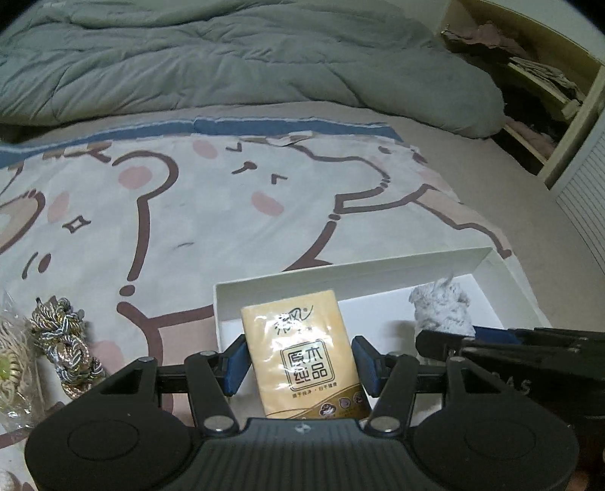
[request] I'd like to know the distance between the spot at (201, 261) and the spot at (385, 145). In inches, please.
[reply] 15.2 inches
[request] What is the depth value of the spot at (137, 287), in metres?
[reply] 0.214 metres
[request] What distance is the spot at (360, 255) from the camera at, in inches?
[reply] 11.7 inches
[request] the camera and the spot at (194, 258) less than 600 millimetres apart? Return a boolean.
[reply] true
